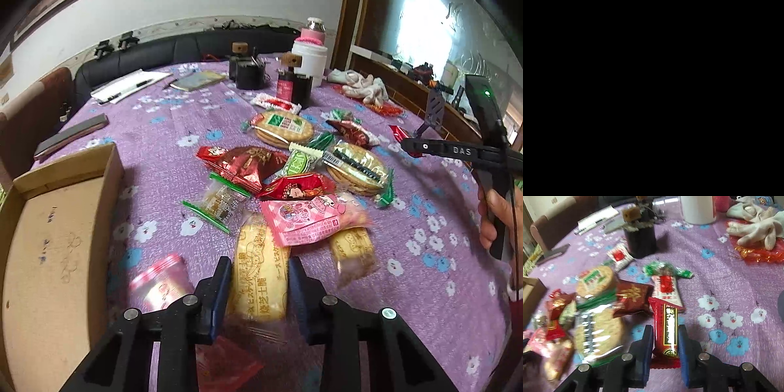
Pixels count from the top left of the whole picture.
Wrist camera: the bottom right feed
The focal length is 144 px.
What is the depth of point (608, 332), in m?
0.16
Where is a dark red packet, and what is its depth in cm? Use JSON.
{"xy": [632, 298], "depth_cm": 17.1}
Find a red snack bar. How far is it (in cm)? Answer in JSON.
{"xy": [667, 330], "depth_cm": 11.3}
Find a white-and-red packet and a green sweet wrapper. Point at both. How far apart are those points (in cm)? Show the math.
White-and-red packet: at (666, 289), depth ≈ 18.4 cm
Green sweet wrapper: at (664, 270), depth ≈ 20.3 cm
Offset across the image ≈ 2.8 cm
Depth offset = 20.3 - 18.4 = 1.9 cm
Total distance = sqrt(offset across the image^2 + depth offset^2) = sqrt(2.8^2 + 1.9^2) = 3.4 cm
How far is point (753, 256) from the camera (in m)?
0.19
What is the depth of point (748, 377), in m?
0.05
